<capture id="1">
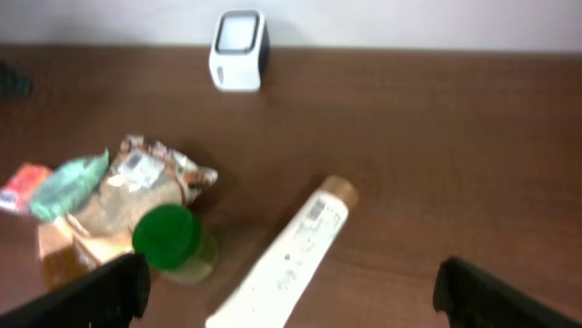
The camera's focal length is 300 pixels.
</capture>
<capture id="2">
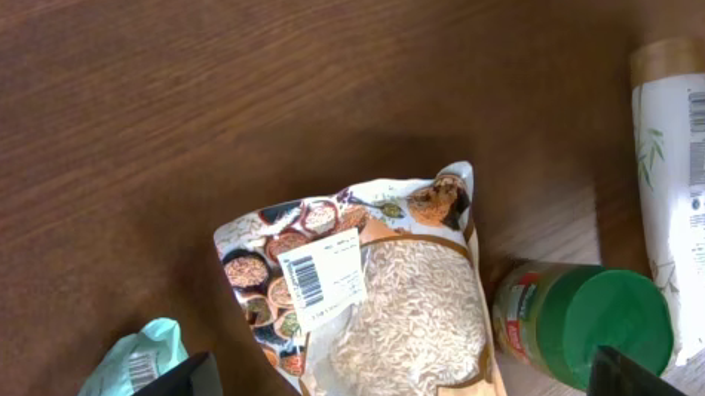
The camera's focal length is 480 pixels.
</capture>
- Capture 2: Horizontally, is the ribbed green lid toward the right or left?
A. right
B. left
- A.
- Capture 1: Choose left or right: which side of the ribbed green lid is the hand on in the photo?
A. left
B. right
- B.
